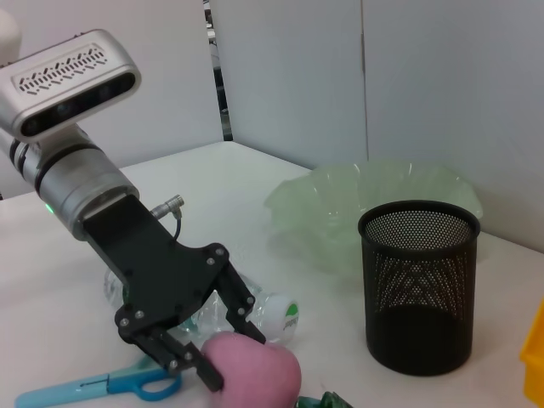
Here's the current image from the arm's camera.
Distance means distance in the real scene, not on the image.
[request] Measure the spot at <178, 360> to the spot at <314, 297>, straight line. No need to be exact.
[reply] Roughly 191 mm in a straight line.
[request] Which one is more in the foreground, the spot at <172, 79> or the spot at <408, 364>?
[reply] the spot at <408, 364>
[request] How far is the spot at <178, 360> from where the picture was taken? No need to be exact.
[reply] The camera is 319 mm from the spot at <178, 360>.
